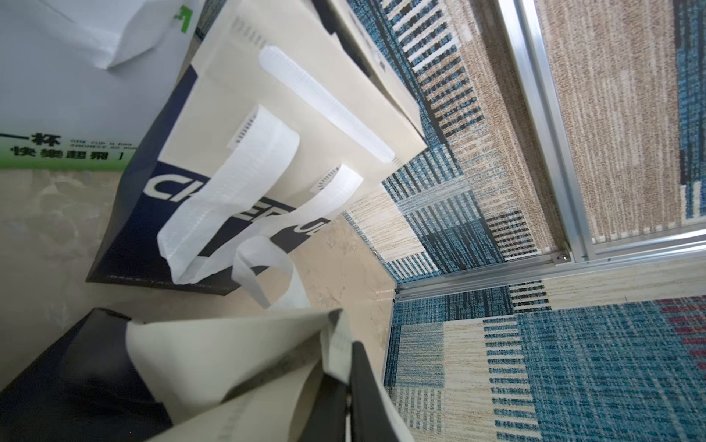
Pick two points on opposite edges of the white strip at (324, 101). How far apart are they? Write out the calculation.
True span ≈ 9.1 cm
Edges: (261, 50), (393, 158)
Apparent span = √((393 - 261)² + (158 - 50)²) = 171 px
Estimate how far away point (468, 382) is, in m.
0.468
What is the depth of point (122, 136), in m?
0.212
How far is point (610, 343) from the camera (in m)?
0.381
